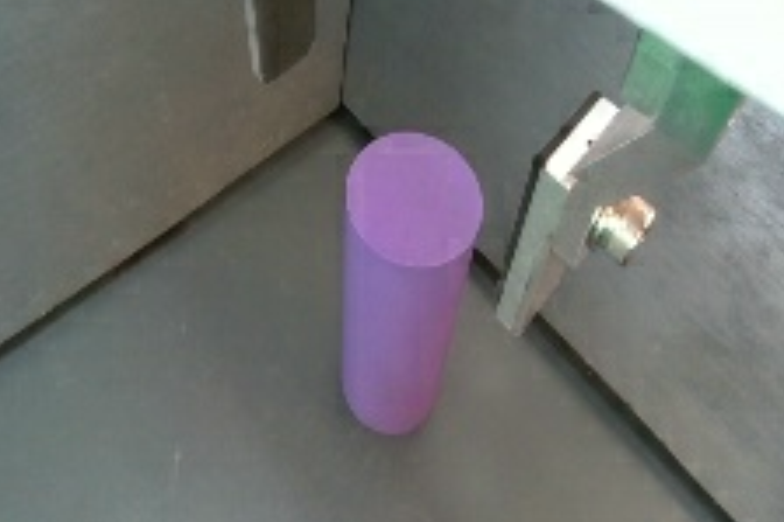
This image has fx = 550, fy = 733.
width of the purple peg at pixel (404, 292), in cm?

4.5cm.

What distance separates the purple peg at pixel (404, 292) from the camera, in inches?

7.6in.

